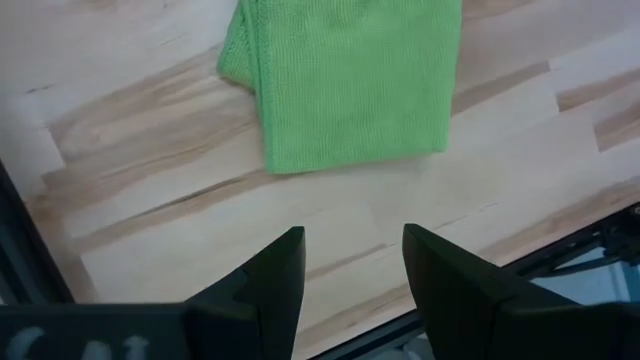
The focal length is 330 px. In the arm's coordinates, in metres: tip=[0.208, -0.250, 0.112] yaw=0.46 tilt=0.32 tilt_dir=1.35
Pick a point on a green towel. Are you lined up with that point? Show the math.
Green towel: at (345, 61)
Spot straight below the gripper: (303, 193)
Gap right in the picture ≈ 0.023 m
Gap up in the picture ≈ 0.083 m
Picture right, in the arm's axes = (cos(yaw), sin(yaw)) = (cos(0.46), sin(0.46)) = (0.896, 0.444)
Picture up, in the arm's axes = (-sin(yaw), cos(yaw)) = (-0.444, 0.896)
Move = gap right × picture right + gap up × picture up = 0.023 × (0.896, 0.444) + 0.083 × (-0.444, 0.896) = (-0.016, 0.085) m
Target = tip + move = (0.208, -0.250) + (-0.016, 0.085) = (0.192, -0.165) m
Distance to move = √((-0.016)² + 0.085²) = 0.086 m
Lined up (within 0.02 m)? 0.086 ≥ 0.02, so no
